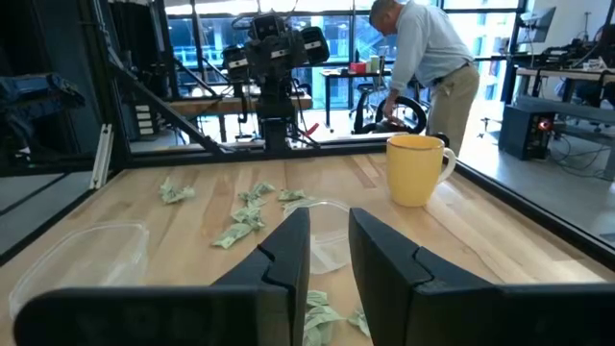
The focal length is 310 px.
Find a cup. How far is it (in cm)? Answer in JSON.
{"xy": [415, 152], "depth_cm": 46.1}
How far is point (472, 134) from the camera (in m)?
4.027
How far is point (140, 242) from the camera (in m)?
0.396
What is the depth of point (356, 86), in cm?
413.4
